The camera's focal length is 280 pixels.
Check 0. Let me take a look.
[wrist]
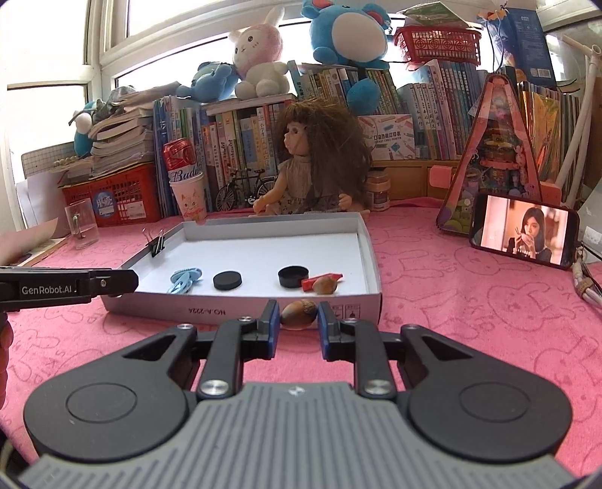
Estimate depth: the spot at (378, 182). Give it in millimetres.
508 mm
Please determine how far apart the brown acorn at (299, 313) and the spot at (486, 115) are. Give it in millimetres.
366 mm
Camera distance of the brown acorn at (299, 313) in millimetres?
135 mm
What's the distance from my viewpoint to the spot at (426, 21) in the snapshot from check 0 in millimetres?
414 mm
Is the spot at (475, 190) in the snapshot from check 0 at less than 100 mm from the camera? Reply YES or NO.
NO
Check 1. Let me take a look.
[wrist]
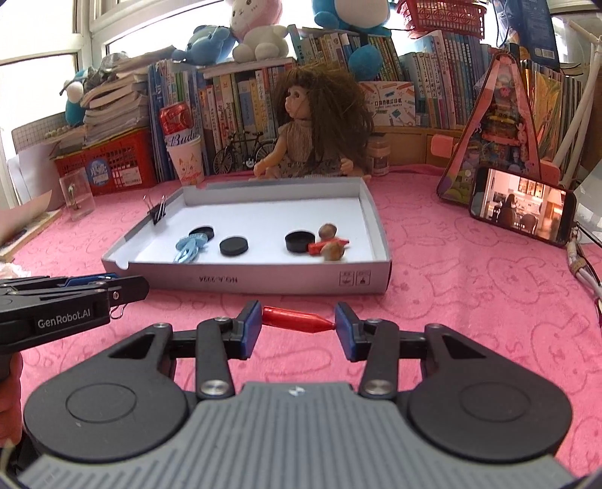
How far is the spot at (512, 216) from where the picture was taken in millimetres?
307 mm
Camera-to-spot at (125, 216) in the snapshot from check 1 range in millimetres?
467 mm
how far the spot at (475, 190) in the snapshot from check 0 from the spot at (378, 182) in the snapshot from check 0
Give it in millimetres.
195 mm
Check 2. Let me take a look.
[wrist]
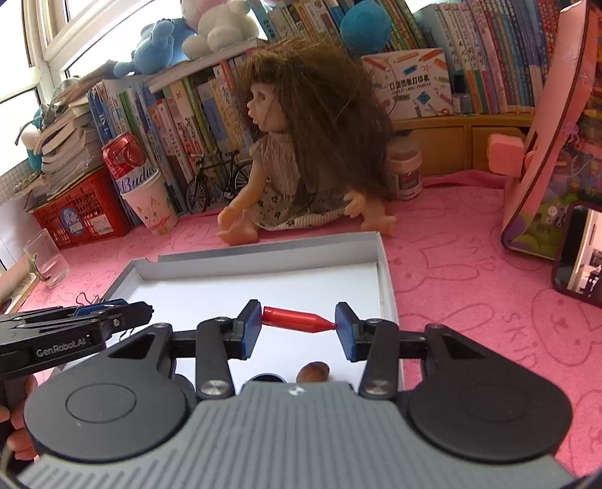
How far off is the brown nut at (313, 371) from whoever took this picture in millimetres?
167 mm
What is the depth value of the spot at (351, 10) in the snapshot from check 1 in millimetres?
455 mm
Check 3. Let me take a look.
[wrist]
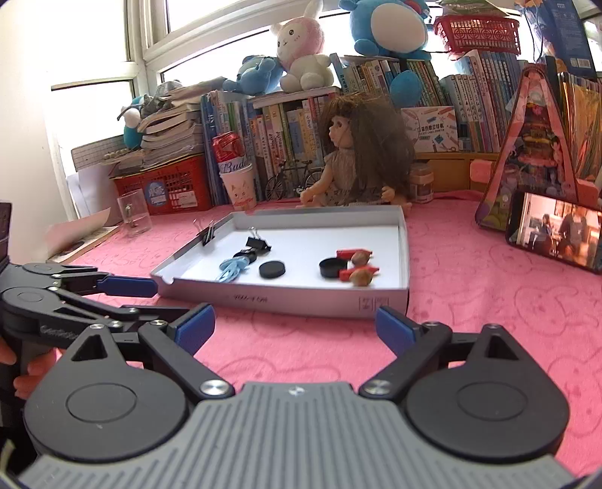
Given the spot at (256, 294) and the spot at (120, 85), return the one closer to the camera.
the spot at (256, 294)
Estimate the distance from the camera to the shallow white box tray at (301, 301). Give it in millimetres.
258 mm
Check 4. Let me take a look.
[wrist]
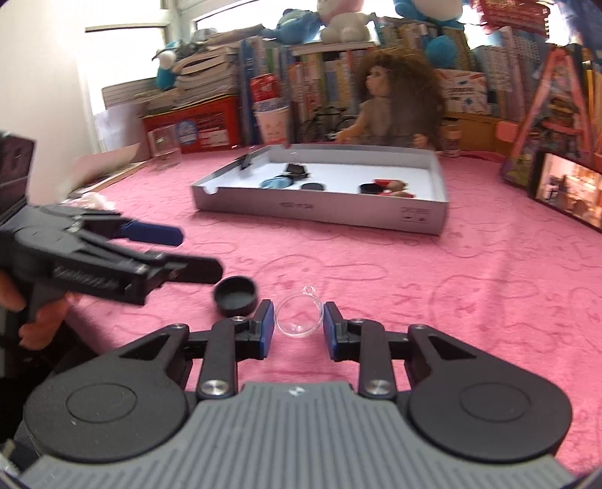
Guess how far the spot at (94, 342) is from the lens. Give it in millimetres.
169 mm
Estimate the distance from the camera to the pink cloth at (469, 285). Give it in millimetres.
186 mm
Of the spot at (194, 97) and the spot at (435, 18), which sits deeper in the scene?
the spot at (194, 97)
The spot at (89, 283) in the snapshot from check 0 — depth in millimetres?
134 mm
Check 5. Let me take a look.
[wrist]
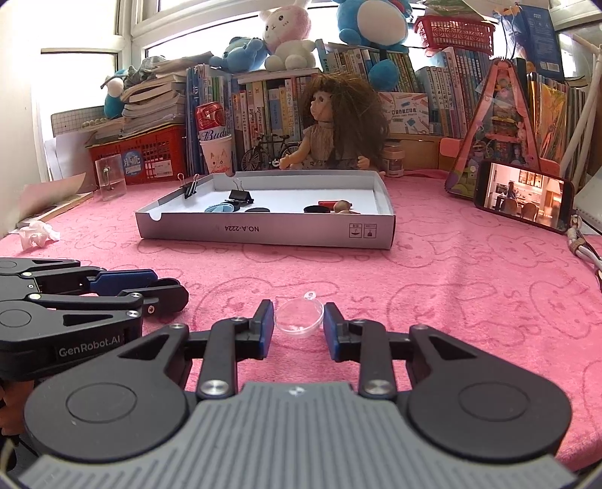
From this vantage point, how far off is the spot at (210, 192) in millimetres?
500 mm
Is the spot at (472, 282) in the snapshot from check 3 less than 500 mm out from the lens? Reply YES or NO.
YES
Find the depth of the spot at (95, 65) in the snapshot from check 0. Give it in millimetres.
687 mm
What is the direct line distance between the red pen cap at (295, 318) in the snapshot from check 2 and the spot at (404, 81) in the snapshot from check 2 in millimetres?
338 mm
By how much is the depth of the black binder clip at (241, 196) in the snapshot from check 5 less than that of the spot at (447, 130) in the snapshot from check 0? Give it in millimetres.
111 mm
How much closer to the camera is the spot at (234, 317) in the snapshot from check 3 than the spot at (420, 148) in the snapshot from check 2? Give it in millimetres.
65 mm
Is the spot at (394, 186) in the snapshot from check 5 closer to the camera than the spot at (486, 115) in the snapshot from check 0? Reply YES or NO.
NO
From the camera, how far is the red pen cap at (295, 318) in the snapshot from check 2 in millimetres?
127 mm
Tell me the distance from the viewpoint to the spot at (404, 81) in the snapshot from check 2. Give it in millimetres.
310 mm
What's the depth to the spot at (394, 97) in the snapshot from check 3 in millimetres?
511 mm
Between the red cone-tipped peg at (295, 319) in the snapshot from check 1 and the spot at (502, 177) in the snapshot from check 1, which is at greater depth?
the spot at (502, 177) in the snapshot from check 1
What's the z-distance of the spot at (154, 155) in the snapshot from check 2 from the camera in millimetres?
439 mm
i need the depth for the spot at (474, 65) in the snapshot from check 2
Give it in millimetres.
275 mm
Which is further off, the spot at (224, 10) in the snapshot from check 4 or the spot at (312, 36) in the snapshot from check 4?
the spot at (224, 10) in the snapshot from check 4
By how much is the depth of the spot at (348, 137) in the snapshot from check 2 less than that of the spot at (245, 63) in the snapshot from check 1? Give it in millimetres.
266 mm
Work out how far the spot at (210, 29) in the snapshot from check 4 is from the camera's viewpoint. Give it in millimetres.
694 mm
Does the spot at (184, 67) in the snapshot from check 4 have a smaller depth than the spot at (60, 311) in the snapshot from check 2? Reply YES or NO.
NO
